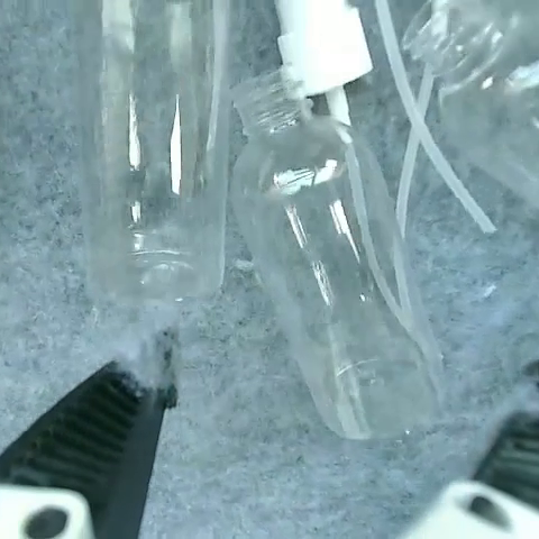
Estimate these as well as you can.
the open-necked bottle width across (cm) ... 4.9
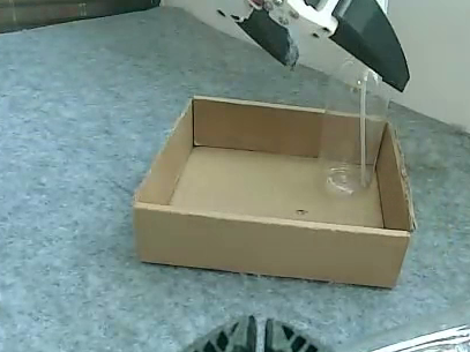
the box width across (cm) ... 15.7
